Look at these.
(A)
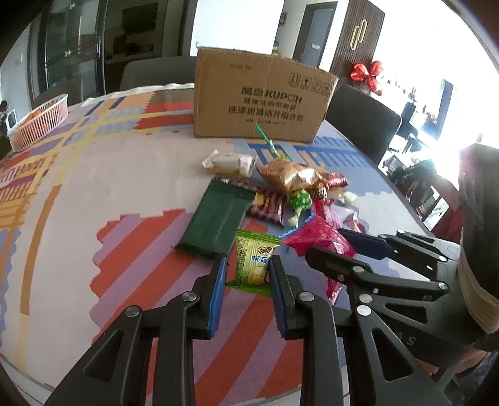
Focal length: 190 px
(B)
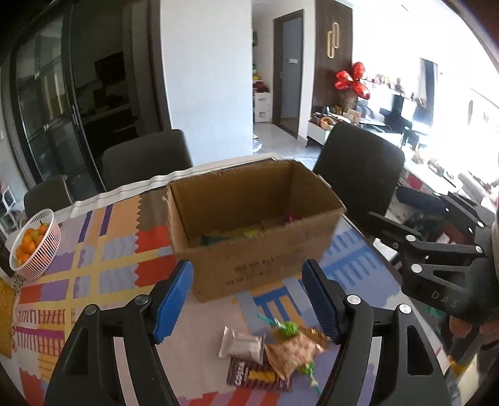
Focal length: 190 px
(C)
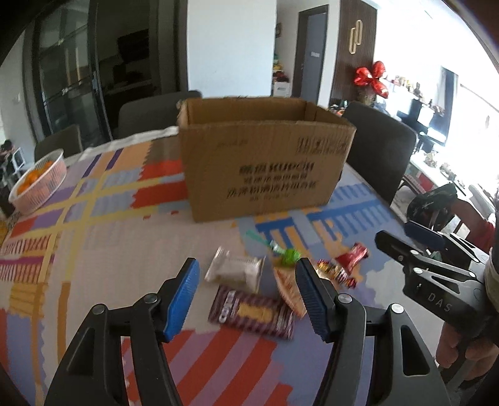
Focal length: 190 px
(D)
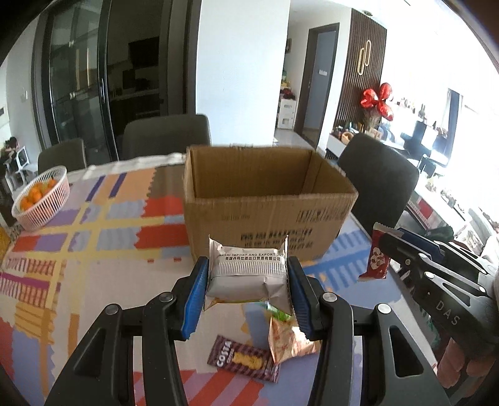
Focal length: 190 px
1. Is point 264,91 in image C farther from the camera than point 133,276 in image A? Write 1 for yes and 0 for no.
1
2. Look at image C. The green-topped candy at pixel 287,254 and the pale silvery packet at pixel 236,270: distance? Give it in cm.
6.6 centimetres
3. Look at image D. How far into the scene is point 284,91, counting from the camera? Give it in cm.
311.0 centimetres
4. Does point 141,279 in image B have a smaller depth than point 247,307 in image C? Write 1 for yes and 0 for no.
0
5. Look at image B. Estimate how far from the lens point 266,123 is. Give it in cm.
335.5 centimetres
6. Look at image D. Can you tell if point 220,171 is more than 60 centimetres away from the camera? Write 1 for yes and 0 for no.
0
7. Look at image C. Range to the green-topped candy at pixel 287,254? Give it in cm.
22.4 centimetres
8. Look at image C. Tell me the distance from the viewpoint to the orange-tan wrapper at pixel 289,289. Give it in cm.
17.4 centimetres
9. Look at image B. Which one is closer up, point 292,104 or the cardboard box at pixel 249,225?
the cardboard box at pixel 249,225
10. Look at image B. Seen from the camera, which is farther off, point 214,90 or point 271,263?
point 214,90
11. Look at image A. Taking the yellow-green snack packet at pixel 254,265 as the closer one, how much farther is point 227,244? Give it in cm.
4.8 centimetres
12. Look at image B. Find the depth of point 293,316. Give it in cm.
27.1 centimetres
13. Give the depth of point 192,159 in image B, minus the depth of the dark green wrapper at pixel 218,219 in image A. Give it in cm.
119.3 centimetres
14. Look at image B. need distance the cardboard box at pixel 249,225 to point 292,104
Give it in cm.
333.1 centimetres
